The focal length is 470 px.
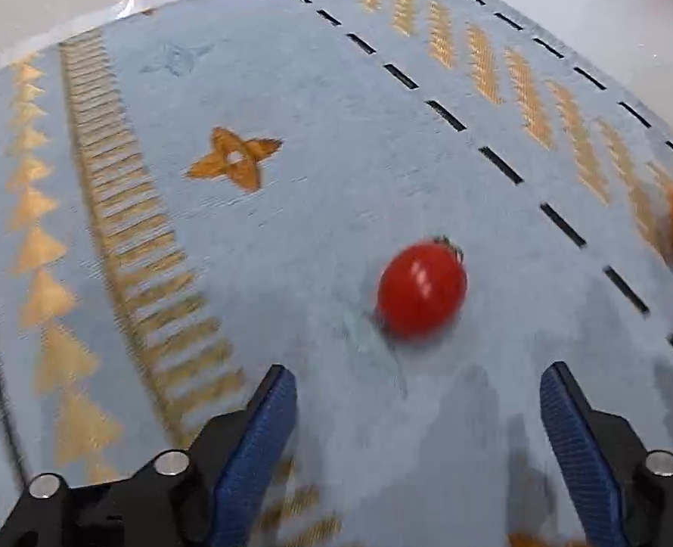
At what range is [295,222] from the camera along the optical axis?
177 mm

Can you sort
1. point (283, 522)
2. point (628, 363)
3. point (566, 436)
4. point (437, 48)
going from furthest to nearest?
point (437, 48) > point (628, 363) > point (283, 522) > point (566, 436)

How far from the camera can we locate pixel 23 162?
0.634 ft

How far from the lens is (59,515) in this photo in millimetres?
63

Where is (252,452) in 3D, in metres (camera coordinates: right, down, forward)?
(-0.018, 0.036, 0.089)

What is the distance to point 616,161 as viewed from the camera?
209 millimetres

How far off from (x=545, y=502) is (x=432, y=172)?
139 millimetres

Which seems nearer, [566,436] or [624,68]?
[566,436]

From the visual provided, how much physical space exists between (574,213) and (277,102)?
0.150 m

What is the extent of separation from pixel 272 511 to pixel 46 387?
0.087m

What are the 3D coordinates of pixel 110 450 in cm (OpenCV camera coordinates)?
(-7.2, 5.5, 12.7)

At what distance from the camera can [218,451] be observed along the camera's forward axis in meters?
0.085

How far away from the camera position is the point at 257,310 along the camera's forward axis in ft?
0.512

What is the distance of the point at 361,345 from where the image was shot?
150 mm

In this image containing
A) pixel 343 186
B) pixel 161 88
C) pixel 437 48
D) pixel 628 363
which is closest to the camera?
pixel 628 363

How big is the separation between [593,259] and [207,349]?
15.3cm

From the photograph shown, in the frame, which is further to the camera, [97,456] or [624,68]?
[624,68]

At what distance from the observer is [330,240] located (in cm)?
17.3

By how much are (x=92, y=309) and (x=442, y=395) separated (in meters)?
0.125

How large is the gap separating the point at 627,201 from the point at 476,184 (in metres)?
0.080

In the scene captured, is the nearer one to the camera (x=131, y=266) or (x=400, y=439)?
(x=400, y=439)

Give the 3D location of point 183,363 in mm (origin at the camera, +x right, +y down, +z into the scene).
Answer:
(-50, 29, 145)

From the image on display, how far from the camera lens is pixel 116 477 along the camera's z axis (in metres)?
0.122
